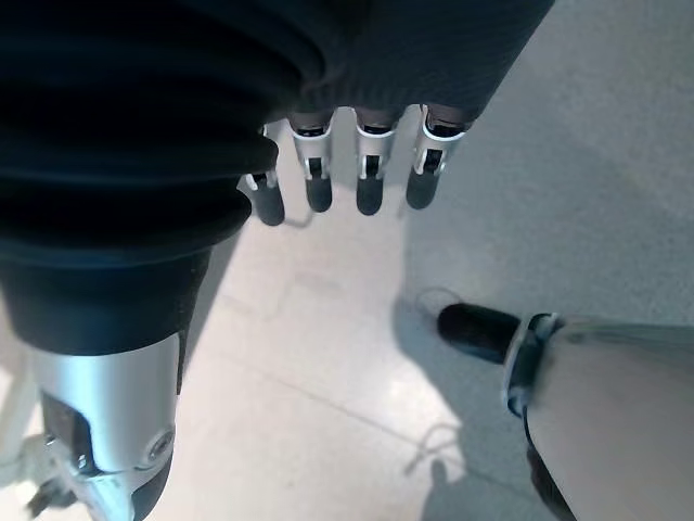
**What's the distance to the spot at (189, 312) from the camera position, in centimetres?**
8 cm or so.

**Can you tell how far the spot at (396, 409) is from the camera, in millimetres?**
Around 524 mm.

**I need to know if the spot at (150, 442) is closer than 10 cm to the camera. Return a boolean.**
true

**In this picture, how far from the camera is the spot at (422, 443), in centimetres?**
Depth: 51 cm.

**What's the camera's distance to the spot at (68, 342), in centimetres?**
6 cm from the camera.

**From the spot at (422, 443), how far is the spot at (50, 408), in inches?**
The distance is about 21 in.

